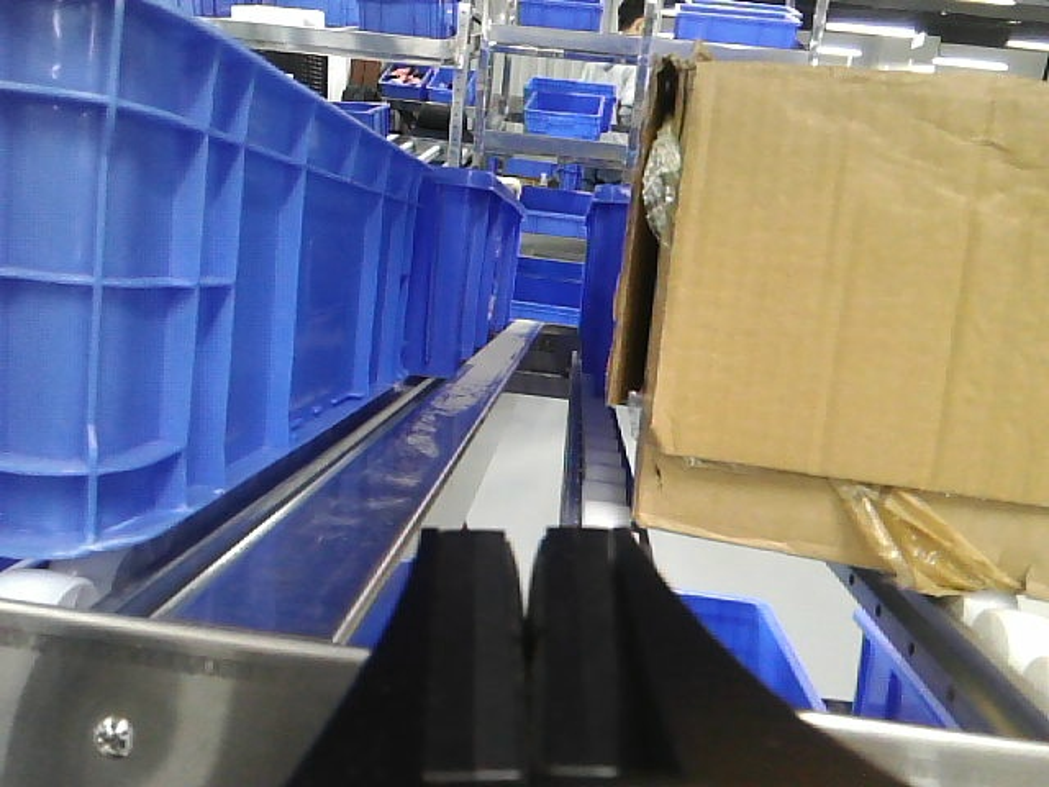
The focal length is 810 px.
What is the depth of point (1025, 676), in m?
0.275
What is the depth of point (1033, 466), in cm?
31.1
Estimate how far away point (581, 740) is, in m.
0.073
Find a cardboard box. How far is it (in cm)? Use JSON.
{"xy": [853, 279], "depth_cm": 31.5}
